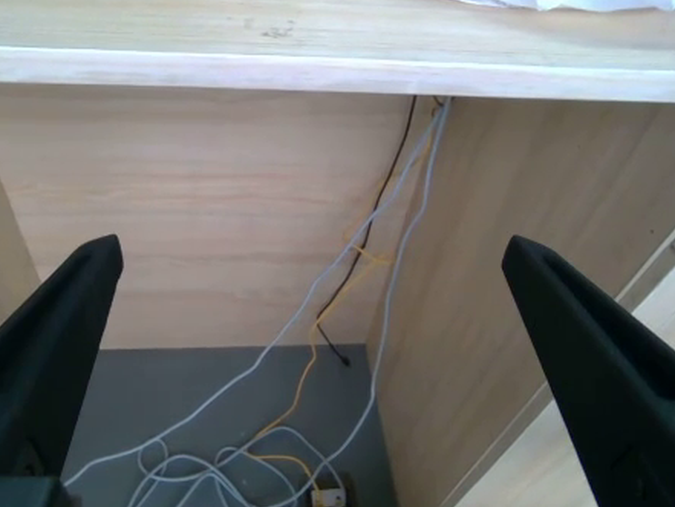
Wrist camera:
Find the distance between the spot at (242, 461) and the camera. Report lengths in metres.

Around 1.004 m

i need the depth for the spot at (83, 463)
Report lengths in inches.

Around 37.3 in

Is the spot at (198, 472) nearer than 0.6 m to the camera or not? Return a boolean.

False

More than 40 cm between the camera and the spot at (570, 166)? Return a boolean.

True

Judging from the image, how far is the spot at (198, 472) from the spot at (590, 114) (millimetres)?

Around 898 mm

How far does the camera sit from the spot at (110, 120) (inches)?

Around 28.9 in

